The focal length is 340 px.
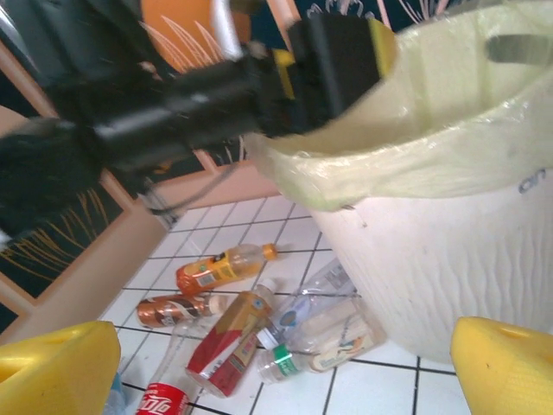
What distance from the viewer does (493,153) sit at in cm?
19.9

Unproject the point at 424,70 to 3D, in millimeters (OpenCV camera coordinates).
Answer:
(175, -166, 400)

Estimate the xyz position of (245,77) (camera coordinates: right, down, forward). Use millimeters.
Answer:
(-20, -88, 224)

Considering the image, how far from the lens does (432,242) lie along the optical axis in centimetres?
25.5

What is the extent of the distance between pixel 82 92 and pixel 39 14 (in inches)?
1.69

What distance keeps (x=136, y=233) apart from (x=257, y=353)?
24.65 inches

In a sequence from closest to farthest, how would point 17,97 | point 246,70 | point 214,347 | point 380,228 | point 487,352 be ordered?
point 487,352
point 246,70
point 380,228
point 214,347
point 17,97

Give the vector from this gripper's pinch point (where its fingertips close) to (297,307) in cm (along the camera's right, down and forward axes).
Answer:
(3.1, 11.3, 43.1)

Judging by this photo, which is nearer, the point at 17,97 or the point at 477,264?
the point at 477,264

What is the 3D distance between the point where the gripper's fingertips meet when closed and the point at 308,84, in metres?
0.16

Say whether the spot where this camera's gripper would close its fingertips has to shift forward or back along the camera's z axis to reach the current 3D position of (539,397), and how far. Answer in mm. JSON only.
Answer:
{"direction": "back", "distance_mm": 30}

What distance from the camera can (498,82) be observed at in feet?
1.16

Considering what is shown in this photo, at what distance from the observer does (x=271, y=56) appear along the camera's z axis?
0.691 feet

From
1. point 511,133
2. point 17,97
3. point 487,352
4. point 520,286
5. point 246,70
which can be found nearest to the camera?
point 487,352

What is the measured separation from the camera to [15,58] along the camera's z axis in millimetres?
782

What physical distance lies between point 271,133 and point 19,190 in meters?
0.16

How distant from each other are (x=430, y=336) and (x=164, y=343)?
0.47m

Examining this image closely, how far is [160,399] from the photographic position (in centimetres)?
45.1

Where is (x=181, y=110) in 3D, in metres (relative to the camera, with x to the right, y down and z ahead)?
(-0.062, -0.065, 0.220)

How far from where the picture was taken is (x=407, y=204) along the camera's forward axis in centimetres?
23.4

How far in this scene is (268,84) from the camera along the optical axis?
0.21 m

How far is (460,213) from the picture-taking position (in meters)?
0.23

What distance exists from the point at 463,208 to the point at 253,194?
691mm

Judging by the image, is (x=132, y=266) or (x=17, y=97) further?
(x=132, y=266)

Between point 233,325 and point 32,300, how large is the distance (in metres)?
0.55

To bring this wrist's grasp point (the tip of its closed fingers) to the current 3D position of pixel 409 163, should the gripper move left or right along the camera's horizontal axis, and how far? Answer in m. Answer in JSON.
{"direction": "right", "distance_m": 0.079}

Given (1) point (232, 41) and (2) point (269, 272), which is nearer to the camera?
(1) point (232, 41)
